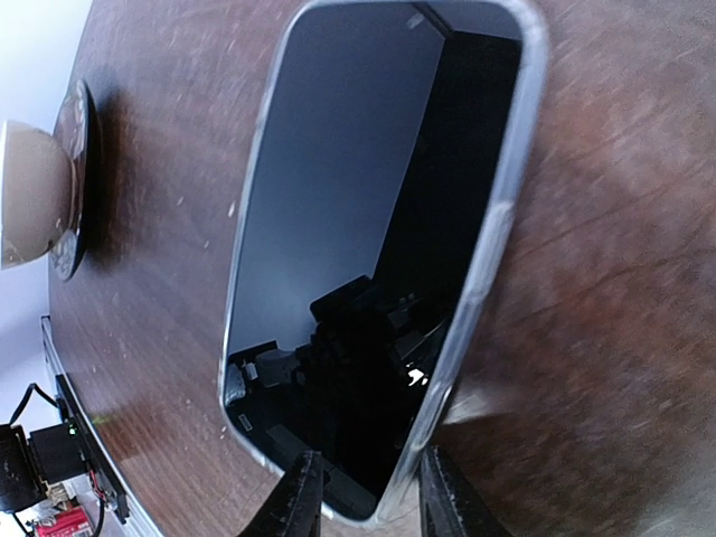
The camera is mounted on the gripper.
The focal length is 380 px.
So how far away from us is pixel (64,387) in this picture? Roughly is fine.
34 cm
So how far away from us is pixel (407,199) in this picture? Roughly is fine.
9 cm
So how far away from us is pixel (105,243) in this picture? Roughly is fine.
21 cm
So how far away from us is pixel (495,410) in this picture? Roughly is fine.
8 cm
So how far away from us is pixel (484,337) in this picture? Roughly is fine.
8 cm
So how far away from us is pixel (424,473) in this picture? Roughly is fine.
9 cm
